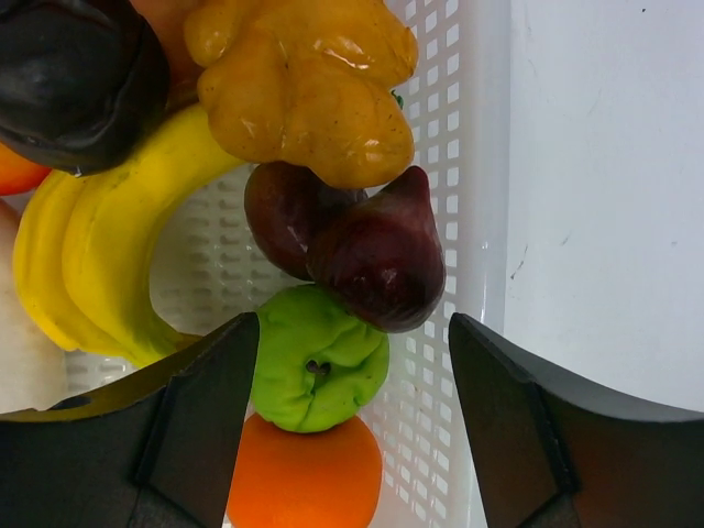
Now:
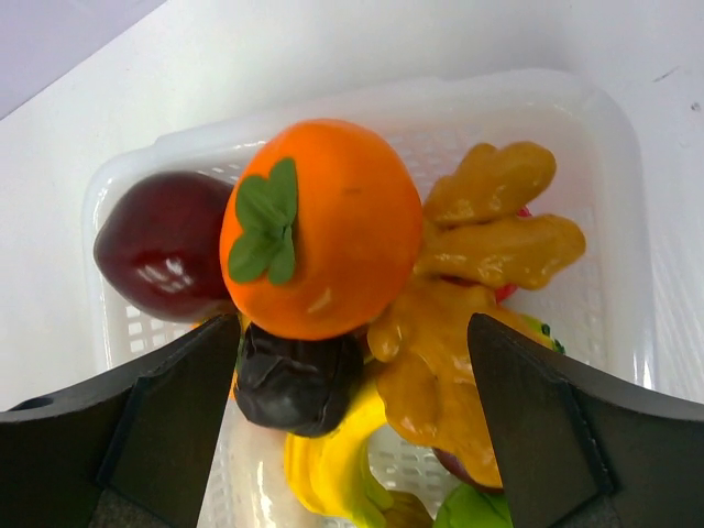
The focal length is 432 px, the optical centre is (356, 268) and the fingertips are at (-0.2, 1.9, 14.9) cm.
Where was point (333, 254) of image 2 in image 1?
out of view
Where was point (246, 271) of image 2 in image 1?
out of view
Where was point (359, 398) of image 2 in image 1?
[164, 125]
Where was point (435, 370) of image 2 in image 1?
[287, 50]
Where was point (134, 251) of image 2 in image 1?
out of view
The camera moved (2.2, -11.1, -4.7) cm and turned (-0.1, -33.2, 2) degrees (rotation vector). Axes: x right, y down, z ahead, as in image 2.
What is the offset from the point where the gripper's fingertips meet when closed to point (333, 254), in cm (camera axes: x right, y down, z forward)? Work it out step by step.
Match in image 1: out of view, so can't triangulate
Depth by eye ≈ 13.7 cm
Right of the camera = (x - centre x) × depth / focal length = (333 - 356) × 13.7 / 432 = -0.7 cm
Down from the camera = (y - centre y) × depth / focal length = (254 - 268) × 13.7 / 432 = -0.4 cm
From the fingertips = (right, down, depth) - fingertips = (-0.7, -0.4, 13.7) - (-0.2, 1.9, 14.9) = (-0.5, -2.3, -1.2) cm
Between the fingers? no
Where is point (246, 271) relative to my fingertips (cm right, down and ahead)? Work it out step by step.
Match in image 1: out of view, so can't triangulate
Depth by eye ≈ 15.0 cm
Right of the camera = (x - centre x) × depth / focal length = (246 - 356) × 15.0 / 432 = -3.8 cm
Down from the camera = (y - centre y) × depth / focal length = (271 - 268) × 15.0 / 432 = 0.1 cm
From the fingertips = (right, down, depth) - fingertips = (-3.8, 0.1, 15.0) - (-0.2, 1.9, 14.9) = (-3.6, -1.8, 0.1) cm
Between the fingers? maybe
